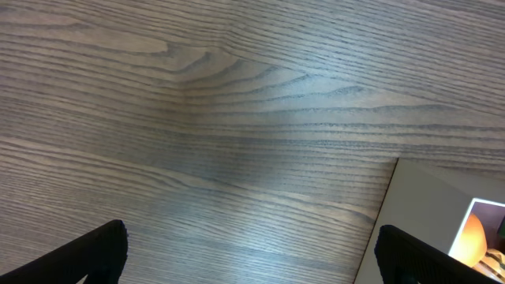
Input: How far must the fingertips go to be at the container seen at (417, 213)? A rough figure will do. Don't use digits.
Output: One hundred eighty-three millimetres
